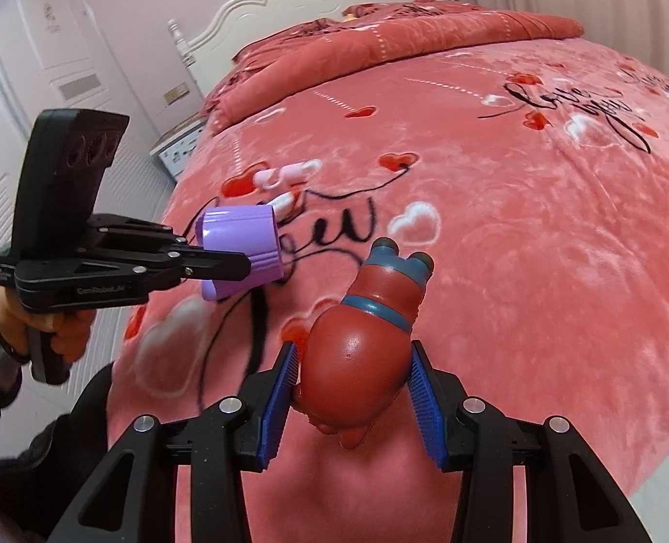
Question: Checking: how far is the nightstand at pixel (179, 145) from my camera right now (inches)?
Answer: About 56.7 inches from the camera.

Question: Give me the range from the camera to the rolled quilt at pixel (397, 39). Report lengths in inches.
Answer: Looks like 26.3 inches.

Question: Work out whether the spot at pixel (494, 219) or the spot at pixel (135, 63) is the more distant one.
Answer: The spot at pixel (135, 63).

Question: The nightstand at pixel (179, 145) from the rolled quilt at pixel (397, 39), distance (inches)?
Answer: Straight line: 51.9 inches.

Question: the depth at the spot at pixel (289, 227) (inches)?
Answer: Its depth is about 12.0 inches.

